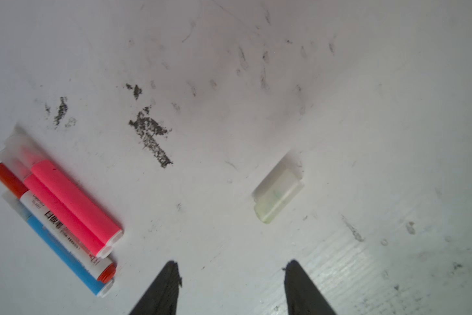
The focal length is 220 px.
Input: A pointer held at the pink pen near (22, 147) should indicate the blue pen near (100, 288). Which way in the image does it aim horizontally, right or left?
Output: right
Input: After turning the printed photo 360 degrees, which side of the red cap near (0, 170) is the blue pen near (100, 288) on, right or left?
Output: right
Input: If a marble started at the pink pen near (22, 147) and rolled straight toward the right edge of the photo, would it cross the photo's centre line?
Output: yes
